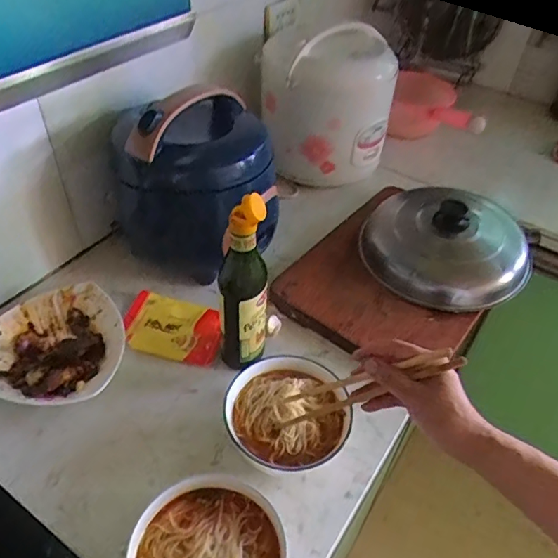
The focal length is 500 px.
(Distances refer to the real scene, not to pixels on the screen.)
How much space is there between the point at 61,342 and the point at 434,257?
0.57 m

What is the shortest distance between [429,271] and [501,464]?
0.39 meters

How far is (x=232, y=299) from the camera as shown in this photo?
0.60 m

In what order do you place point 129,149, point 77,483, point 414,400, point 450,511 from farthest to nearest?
1. point 450,511
2. point 129,149
3. point 77,483
4. point 414,400

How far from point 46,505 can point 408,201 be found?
27.18 inches

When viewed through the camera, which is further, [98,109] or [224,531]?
[98,109]

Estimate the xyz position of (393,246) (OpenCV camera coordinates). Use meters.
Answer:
(0.185, -0.053, 0.803)

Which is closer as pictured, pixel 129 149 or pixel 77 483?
pixel 77 483

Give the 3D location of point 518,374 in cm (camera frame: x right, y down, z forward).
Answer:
(61.8, 24.6, 128.2)

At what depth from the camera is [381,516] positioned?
1.36 m

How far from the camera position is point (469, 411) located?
1.413 feet

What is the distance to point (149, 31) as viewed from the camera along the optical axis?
2.019 feet

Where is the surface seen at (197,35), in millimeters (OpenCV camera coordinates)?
(-172, -517, 1054)

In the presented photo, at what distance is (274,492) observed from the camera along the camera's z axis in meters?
0.57

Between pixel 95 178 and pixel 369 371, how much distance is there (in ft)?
1.82

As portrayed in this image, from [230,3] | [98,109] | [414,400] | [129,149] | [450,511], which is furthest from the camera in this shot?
[450,511]

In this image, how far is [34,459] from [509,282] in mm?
710

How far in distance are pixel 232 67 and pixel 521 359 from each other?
991mm

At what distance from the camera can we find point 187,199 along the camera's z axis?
707 mm

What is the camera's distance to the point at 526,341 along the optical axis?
1.20m

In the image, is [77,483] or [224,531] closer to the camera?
[224,531]

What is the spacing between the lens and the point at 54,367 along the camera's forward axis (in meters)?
0.64

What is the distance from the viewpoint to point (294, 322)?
2.468 feet
